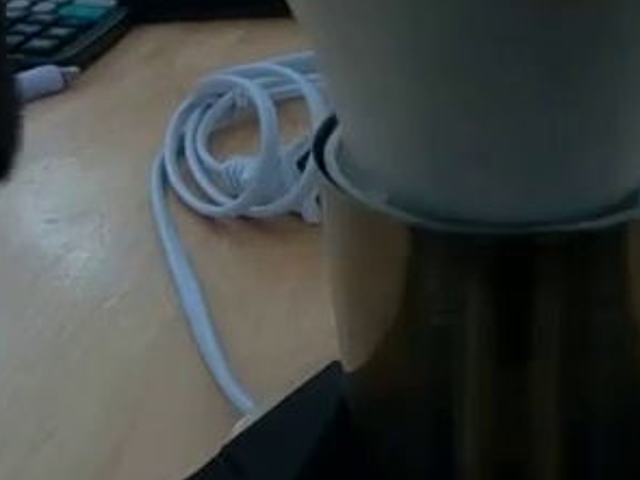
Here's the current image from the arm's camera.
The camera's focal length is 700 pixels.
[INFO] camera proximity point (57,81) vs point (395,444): point (395,444)
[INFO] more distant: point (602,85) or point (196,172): point (196,172)
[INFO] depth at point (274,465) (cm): 7
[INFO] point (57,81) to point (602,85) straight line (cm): 33
